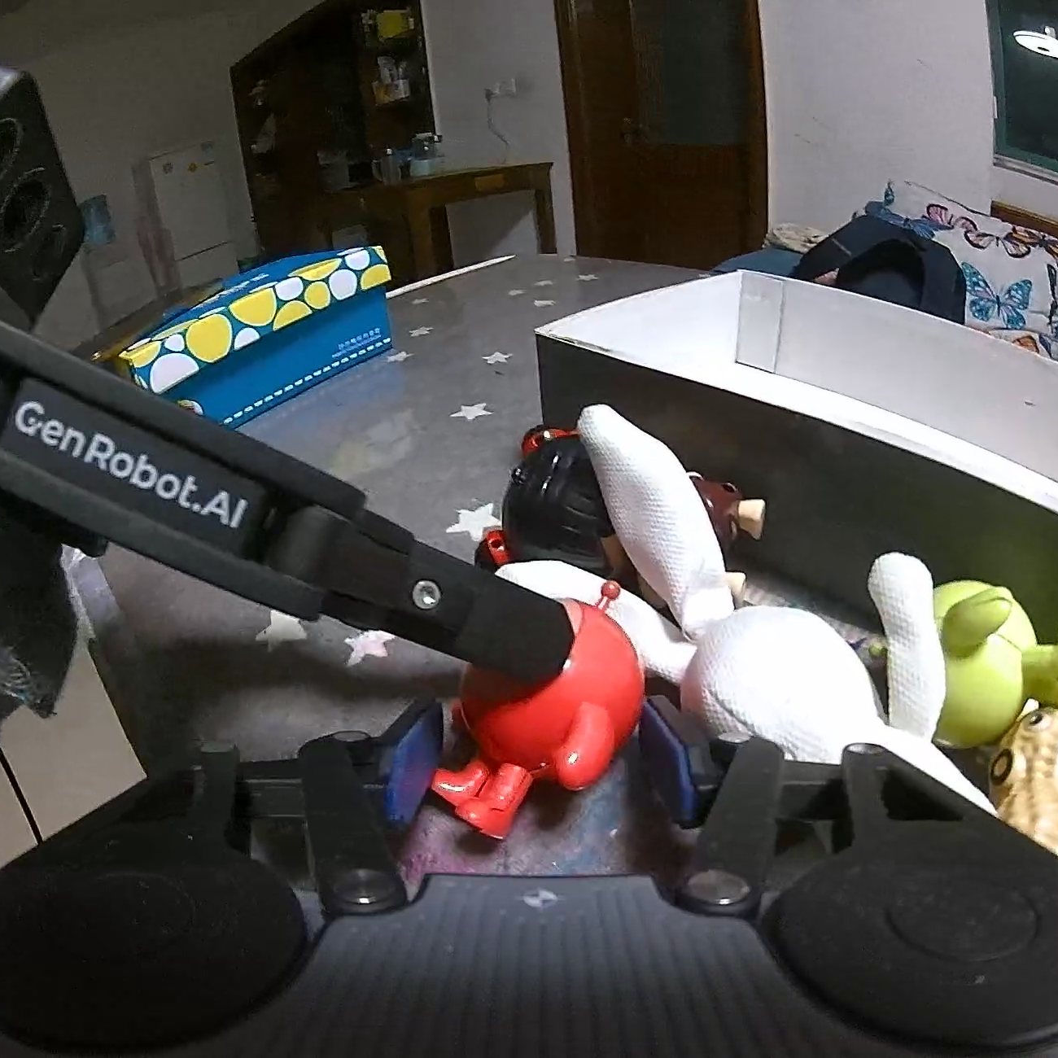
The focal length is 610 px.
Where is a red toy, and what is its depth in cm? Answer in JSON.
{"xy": [564, 729], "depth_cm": 14.4}
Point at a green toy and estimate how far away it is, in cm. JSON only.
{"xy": [998, 666], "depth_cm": 12.8}
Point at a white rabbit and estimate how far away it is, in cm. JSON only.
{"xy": [772, 674], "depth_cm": 13.9}
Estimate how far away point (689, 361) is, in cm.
37.6
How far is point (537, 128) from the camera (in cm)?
208.8
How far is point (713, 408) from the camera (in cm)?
20.7
